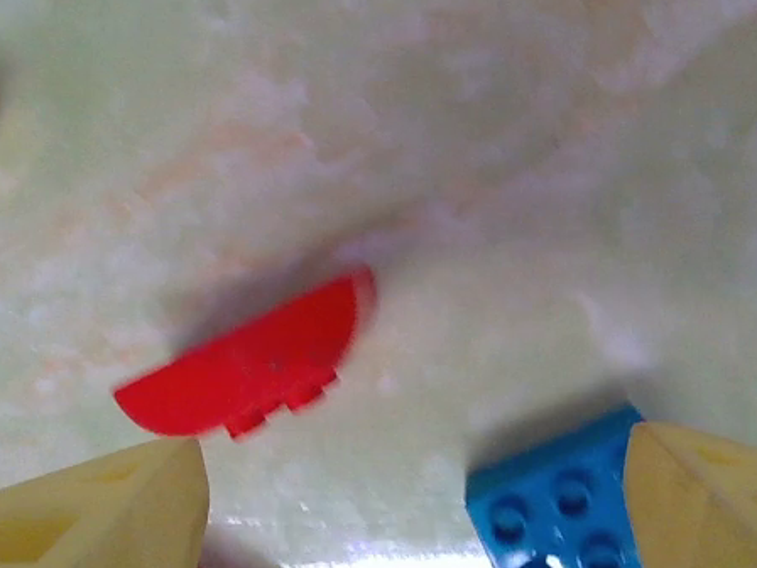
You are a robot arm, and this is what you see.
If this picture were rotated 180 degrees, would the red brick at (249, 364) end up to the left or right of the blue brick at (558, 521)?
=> right
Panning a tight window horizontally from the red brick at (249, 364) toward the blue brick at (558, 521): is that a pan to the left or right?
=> right
